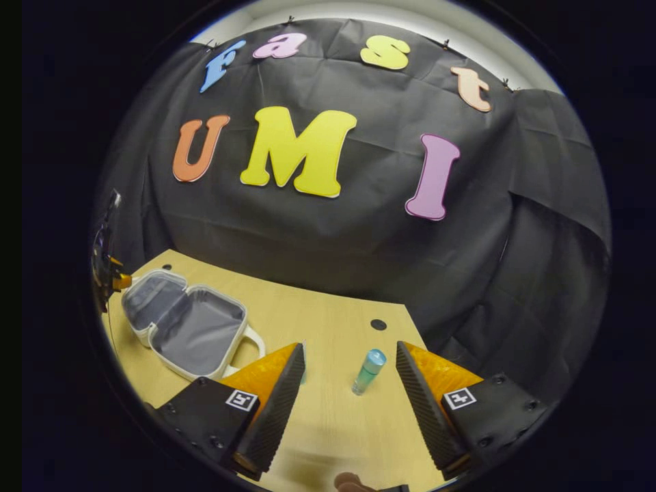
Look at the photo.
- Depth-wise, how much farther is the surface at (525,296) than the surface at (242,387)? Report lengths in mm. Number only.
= 577
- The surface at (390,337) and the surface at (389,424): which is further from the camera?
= surface at (390,337)
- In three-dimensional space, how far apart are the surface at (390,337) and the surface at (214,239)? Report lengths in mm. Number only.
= 726
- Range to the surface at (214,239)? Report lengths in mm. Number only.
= 773
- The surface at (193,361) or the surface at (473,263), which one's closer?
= surface at (193,361)
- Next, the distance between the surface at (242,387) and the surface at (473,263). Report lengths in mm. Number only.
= 959
